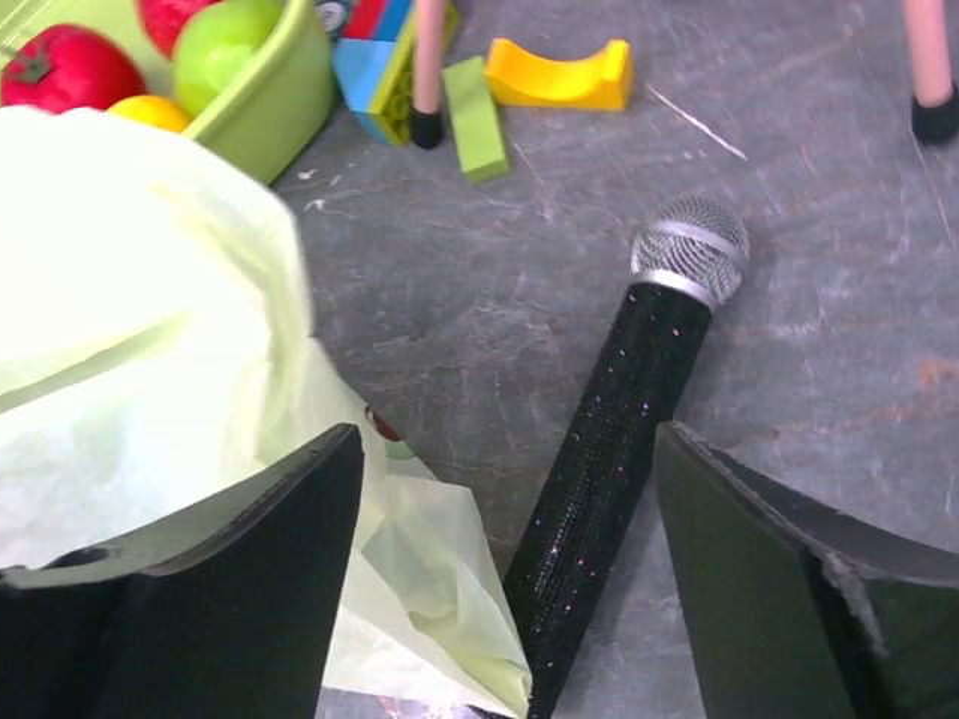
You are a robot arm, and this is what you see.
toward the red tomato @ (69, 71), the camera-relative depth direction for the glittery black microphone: farther
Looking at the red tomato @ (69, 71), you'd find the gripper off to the right in this shot.
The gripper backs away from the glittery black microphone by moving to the left.
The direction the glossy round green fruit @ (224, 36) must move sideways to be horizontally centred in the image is right.
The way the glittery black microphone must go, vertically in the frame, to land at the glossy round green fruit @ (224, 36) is up.
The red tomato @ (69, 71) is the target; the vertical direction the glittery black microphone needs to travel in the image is up.
